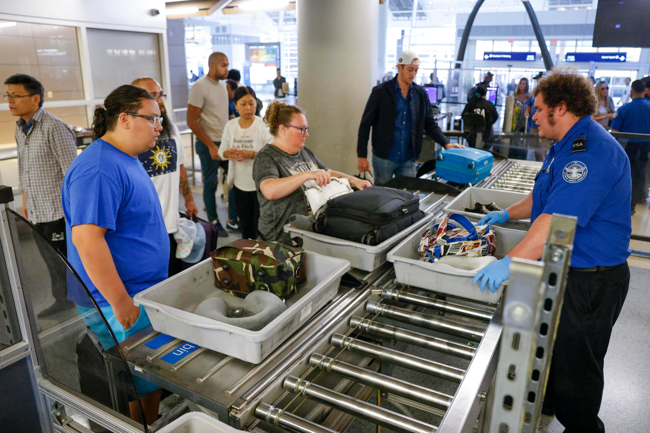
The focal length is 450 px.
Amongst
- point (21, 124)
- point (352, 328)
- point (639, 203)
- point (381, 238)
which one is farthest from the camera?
point (639, 203)

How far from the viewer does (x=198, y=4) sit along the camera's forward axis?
8.88 metres

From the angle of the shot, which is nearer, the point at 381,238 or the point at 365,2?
the point at 381,238

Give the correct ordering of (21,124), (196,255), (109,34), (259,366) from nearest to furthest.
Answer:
(259,366) < (196,255) < (21,124) < (109,34)

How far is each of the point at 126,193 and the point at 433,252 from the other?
3.85 feet

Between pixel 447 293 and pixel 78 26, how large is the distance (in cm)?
628

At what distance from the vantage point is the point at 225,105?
4910 mm

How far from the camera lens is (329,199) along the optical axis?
2092mm

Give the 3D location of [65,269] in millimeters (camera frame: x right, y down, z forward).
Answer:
(-736, 150, 1285)

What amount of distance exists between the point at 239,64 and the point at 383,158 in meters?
11.3

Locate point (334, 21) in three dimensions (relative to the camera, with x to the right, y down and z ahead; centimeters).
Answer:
(11, -222, 514)

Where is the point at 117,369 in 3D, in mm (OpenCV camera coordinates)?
(-570, 422, 1248)

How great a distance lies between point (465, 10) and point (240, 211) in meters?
13.2

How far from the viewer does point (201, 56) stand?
13508 mm

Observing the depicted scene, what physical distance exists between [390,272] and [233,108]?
476 centimetres

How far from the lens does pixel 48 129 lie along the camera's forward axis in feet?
10.1

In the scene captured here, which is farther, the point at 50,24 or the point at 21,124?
the point at 50,24

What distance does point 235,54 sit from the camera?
14172 mm

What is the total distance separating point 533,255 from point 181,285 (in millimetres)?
1217

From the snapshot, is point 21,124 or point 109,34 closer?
point 21,124

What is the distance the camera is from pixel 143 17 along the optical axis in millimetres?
6629

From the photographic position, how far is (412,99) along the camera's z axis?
4047 mm

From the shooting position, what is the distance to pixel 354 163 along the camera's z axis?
5.57m
